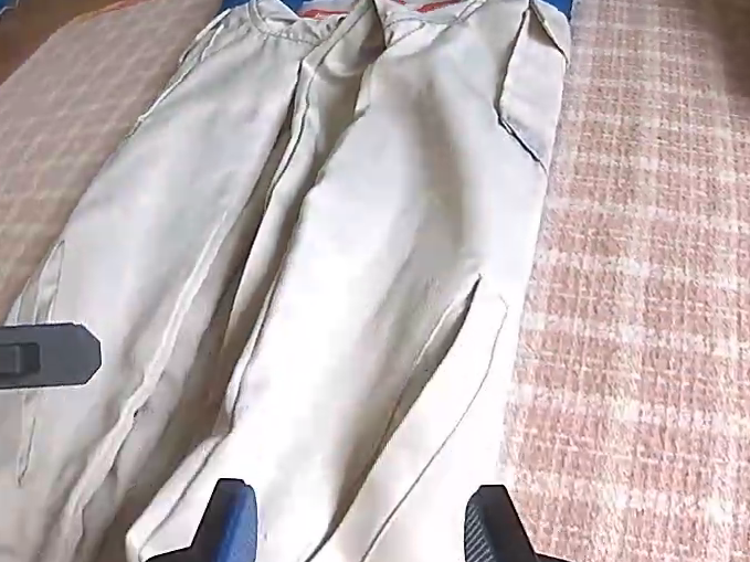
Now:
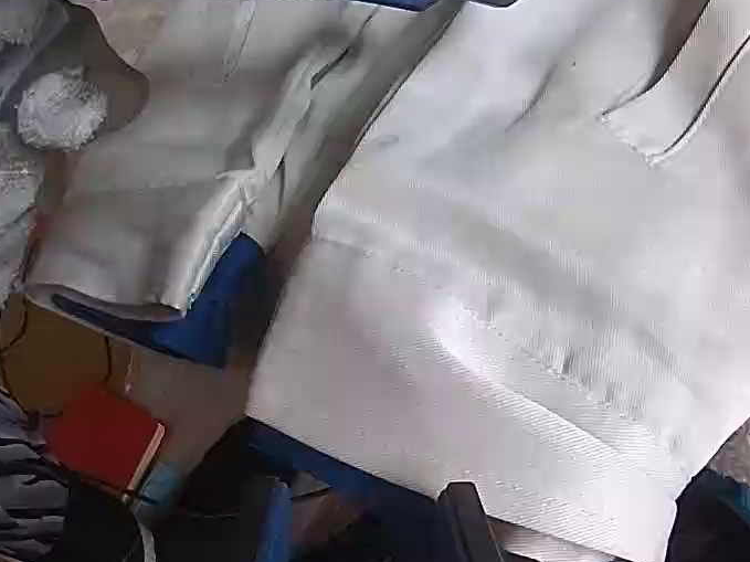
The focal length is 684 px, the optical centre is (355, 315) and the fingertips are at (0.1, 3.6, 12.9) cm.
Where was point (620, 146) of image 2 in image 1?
out of view
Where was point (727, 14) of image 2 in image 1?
[384, 484]
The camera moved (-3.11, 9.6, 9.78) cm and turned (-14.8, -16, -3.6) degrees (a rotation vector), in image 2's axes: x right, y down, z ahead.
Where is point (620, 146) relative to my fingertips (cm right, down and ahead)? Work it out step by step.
In image 1: out of view, so can't triangulate
Estimated depth: about 18.4 cm
Right of the camera: about 7.7 cm
Down from the camera: about -4.9 cm
Offset = (right, down, depth) - fingertips = (7.7, -4.9, 18.4) - (0.1, 3.6, 12.9) = (7.6, -8.5, 5.5) cm
If I closed now, would that point be between the fingertips? no
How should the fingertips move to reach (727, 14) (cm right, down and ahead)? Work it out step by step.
In image 1: (384, 484)
Lens distortion: too large to triangulate
Estimated depth: about 18.5 cm
Right of the camera: about 12.3 cm
Down from the camera: about -9.9 cm
Offset = (right, down, depth) - fingertips = (12.3, -9.9, 18.5) - (0.1, 3.6, 12.9) = (12.2, -13.5, 5.6) cm
If I closed now, would that point be between the fingertips? no
